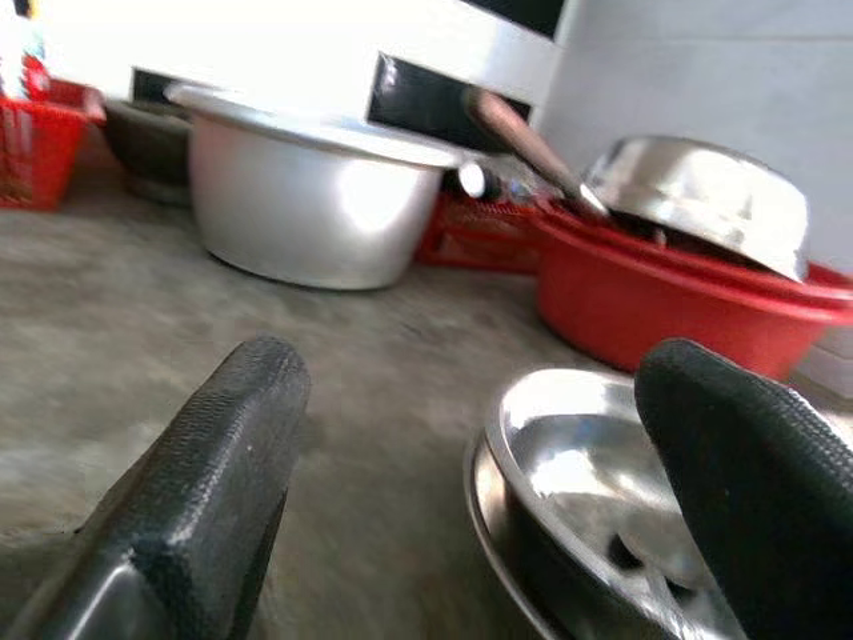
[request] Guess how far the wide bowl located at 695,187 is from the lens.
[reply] The wide bowl located at 695,187 sits about 42.0cm away.
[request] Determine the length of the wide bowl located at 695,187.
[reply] Maybe 16.5cm.
